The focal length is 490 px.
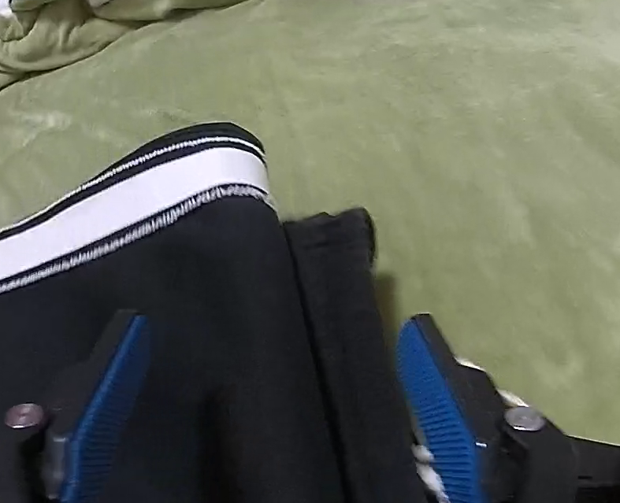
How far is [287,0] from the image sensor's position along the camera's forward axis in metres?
0.519

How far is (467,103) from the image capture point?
309mm

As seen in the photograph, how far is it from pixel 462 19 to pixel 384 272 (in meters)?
0.276

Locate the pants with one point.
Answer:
(213, 356)

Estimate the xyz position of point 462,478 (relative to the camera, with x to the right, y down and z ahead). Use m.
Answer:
(0.025, 0.038, 0.071)

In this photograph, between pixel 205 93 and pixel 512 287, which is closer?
pixel 512 287

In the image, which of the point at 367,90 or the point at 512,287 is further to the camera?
the point at 367,90

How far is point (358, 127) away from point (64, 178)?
271 mm

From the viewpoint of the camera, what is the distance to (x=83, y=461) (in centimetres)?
6.6

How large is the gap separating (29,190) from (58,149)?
2.36 inches

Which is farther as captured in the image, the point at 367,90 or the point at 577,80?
the point at 367,90

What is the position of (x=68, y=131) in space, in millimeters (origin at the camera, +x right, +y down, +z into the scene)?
(-259, -125, 466)

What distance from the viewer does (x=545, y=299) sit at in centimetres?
20.4

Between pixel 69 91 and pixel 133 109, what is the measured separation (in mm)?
183

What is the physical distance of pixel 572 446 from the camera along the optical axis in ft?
0.230

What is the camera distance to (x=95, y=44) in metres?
0.615

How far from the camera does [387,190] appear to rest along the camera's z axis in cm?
28.1

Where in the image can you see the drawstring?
(432,472)

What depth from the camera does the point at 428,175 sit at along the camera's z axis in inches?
11.00
